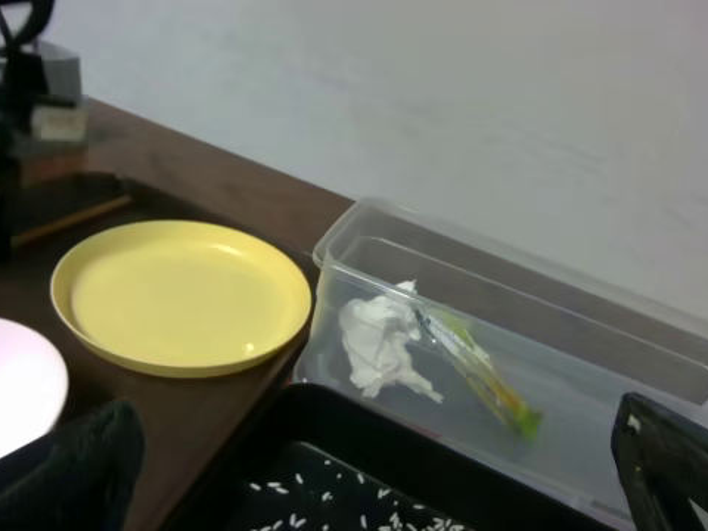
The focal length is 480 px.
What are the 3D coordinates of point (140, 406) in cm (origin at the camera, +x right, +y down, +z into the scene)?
(-12.5, 8.3, 28.5)

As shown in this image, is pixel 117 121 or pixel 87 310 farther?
pixel 117 121

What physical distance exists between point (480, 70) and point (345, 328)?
0.369 m

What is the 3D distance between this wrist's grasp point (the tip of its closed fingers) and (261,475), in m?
0.199

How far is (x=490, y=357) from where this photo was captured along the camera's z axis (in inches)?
11.27

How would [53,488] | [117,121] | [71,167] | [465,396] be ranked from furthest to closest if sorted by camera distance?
[117,121] → [71,167] → [465,396] → [53,488]

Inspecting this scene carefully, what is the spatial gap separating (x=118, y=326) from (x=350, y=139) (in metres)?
0.380

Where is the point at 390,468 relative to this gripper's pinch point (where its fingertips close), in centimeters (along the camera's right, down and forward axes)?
(1.9, 8.5, 18.6)

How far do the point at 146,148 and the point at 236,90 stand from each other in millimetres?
139

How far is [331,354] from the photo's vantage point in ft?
1.110

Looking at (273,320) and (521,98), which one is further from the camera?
(521,98)

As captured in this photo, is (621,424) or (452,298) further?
(452,298)

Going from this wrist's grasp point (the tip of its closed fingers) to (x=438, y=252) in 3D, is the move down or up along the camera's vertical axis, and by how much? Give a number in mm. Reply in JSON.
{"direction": "up", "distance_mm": 45}

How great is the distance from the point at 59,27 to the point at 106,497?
0.813 metres

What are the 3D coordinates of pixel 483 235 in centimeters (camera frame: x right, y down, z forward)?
(16.4, -3.8, 60.2)

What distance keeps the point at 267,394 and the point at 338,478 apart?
7.2 centimetres

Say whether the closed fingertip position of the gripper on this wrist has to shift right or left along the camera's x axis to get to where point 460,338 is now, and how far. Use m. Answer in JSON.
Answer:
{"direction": "right", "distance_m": 0.062}

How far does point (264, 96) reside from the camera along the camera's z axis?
630 mm

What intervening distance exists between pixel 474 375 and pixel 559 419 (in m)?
0.058

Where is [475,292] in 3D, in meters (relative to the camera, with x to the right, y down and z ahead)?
(0.101, 0.023, 0.393)

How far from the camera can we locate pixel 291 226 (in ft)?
1.760

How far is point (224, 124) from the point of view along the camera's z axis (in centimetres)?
66.5

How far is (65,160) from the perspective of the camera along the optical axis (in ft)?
1.751

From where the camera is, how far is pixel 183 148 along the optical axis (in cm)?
64.7

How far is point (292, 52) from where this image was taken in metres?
0.595

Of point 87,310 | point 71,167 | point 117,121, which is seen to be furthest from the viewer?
point 117,121

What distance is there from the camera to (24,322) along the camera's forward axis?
0.317m
